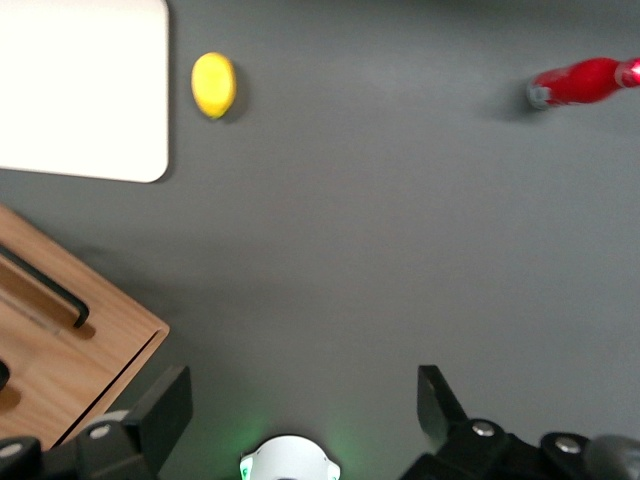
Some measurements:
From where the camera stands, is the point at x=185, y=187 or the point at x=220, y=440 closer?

point at x=185, y=187

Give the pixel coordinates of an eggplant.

Eggplant not found.

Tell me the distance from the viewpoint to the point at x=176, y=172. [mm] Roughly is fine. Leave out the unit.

593

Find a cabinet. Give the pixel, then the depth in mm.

x=69, y=369, 459 mm

